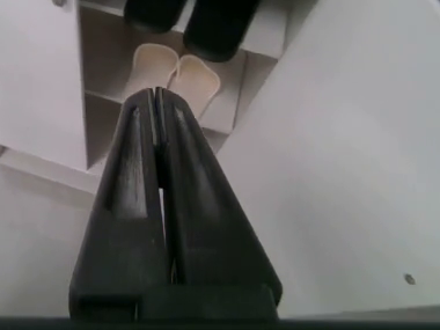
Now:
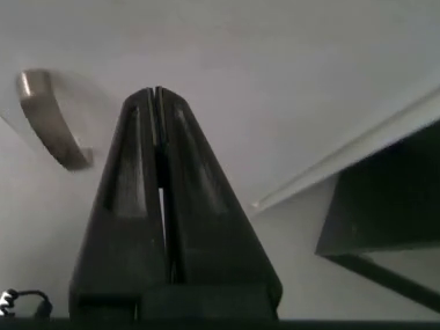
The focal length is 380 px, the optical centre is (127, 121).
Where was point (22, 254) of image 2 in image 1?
out of view
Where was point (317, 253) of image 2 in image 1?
hidden
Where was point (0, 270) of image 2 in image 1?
out of view
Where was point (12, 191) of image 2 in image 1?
out of view
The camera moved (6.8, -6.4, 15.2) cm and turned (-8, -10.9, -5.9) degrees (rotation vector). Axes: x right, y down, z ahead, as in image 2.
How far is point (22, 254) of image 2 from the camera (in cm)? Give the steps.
Same point in image 1: out of view, so can't triangulate
Estimated depth ~ 87.8 cm
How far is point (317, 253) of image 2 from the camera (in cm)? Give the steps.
Same point in image 1: hidden, so can't triangulate
Estimated depth ~ 77.9 cm
